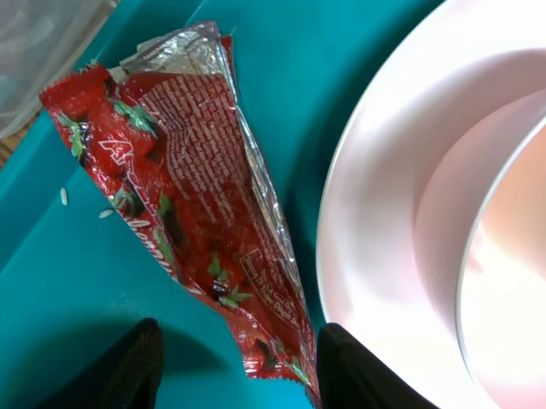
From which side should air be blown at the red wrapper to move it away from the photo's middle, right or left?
right

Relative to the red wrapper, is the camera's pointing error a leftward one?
no

